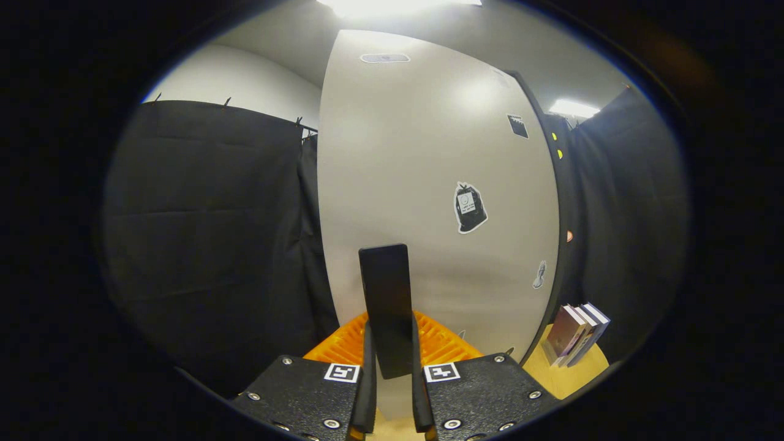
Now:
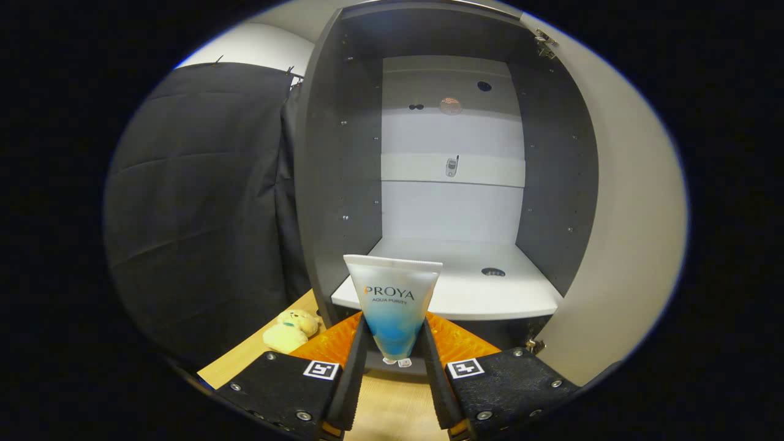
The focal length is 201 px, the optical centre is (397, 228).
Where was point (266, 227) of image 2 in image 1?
[294, 276]
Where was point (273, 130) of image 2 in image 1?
[292, 193]
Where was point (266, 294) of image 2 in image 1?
[295, 330]
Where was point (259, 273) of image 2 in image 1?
[290, 313]
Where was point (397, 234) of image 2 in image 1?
hidden
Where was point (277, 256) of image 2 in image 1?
[305, 300]
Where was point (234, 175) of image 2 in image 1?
[265, 233]
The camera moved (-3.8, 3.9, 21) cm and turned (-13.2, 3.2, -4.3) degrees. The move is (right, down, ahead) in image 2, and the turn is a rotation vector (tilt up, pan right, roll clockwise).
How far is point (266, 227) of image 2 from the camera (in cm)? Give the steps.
In image 1: (294, 276)
Lens distortion: too large to triangulate
Estimated depth ≈ 76.3 cm
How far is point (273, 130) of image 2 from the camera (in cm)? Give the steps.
In image 1: (292, 193)
Lens distortion: too large to triangulate
Estimated depth ≈ 74.8 cm
